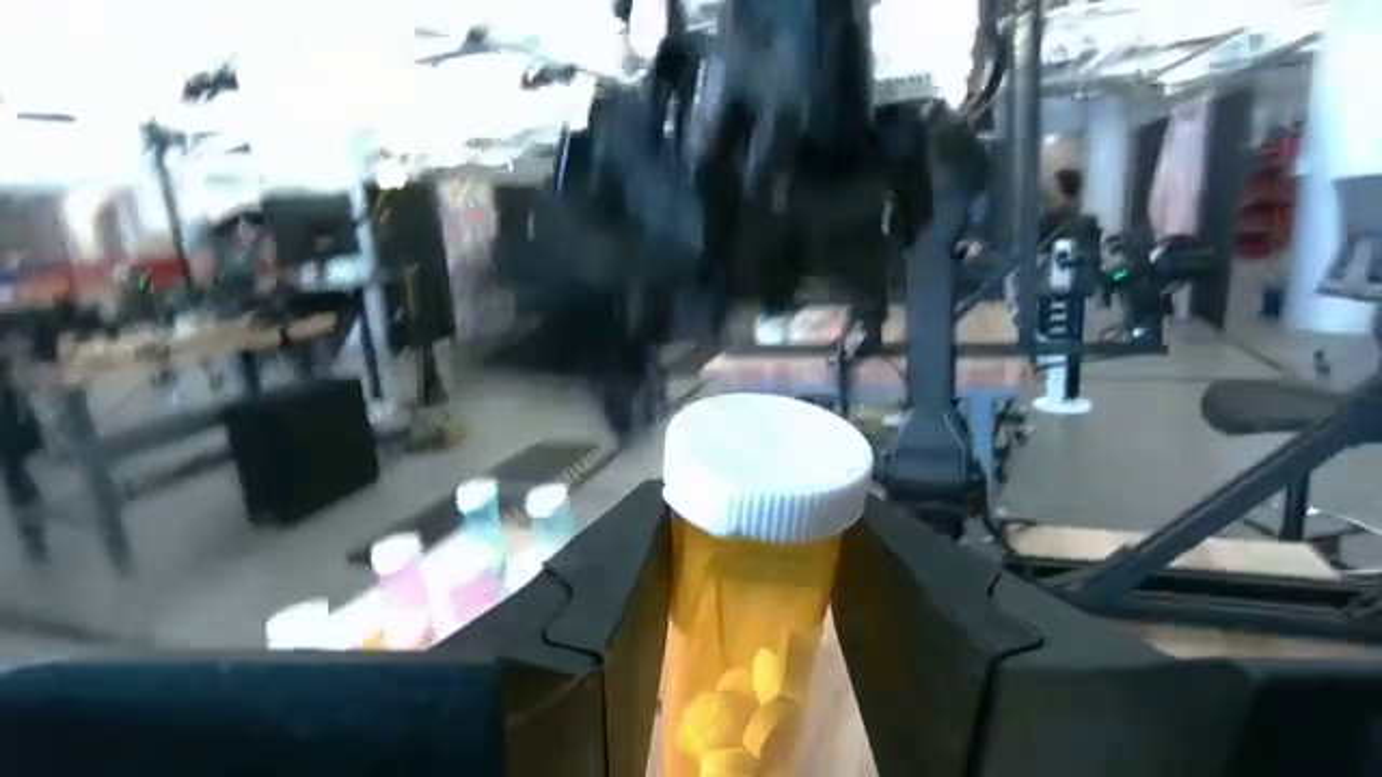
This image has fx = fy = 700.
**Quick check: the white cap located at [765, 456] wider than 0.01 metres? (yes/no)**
Yes

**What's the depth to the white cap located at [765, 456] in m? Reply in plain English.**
From the lens, the white cap located at [765, 456] is about 0.089 metres away.

